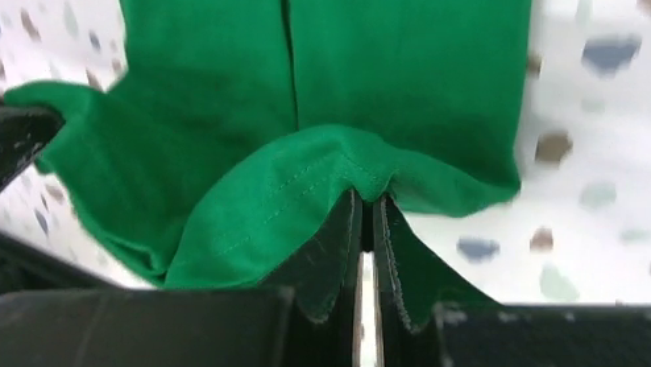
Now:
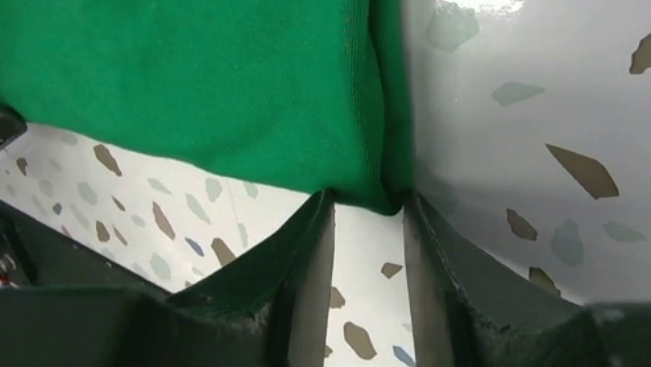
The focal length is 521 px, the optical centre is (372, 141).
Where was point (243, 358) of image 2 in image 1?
on the gripper
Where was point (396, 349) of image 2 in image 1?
out of view
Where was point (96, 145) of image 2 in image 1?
hidden
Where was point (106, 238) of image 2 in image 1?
hidden
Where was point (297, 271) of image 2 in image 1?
on the gripper
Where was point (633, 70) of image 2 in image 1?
out of view
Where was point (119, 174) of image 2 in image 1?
hidden
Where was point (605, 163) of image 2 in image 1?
out of view
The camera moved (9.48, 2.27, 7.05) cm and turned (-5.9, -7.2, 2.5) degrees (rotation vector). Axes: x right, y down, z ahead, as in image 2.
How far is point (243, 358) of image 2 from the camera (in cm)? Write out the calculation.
Match in image 1: it moves with the camera, so can't triangulate
Estimated depth ≈ 5.0 cm
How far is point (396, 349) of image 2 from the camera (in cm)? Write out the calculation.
Match in image 1: out of view, so can't triangulate
Estimated depth ≈ 19.0 cm
